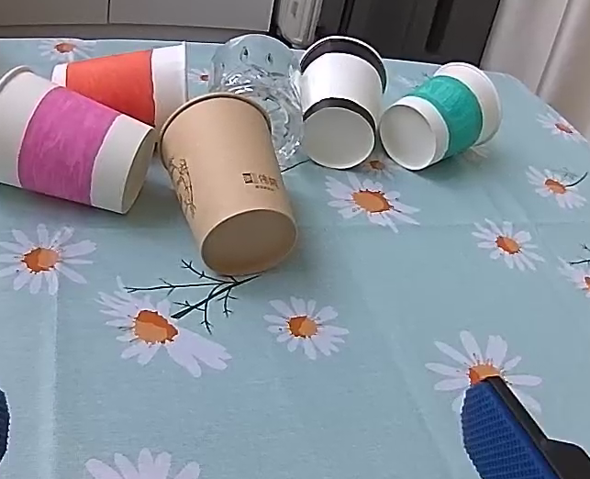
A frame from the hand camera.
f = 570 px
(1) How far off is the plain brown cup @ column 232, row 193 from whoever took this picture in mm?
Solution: 281 mm.
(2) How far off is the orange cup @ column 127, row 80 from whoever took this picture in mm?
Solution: 346 mm.
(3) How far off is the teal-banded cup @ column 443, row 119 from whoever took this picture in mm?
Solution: 413 mm.
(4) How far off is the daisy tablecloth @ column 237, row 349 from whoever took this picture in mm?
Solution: 271 mm.
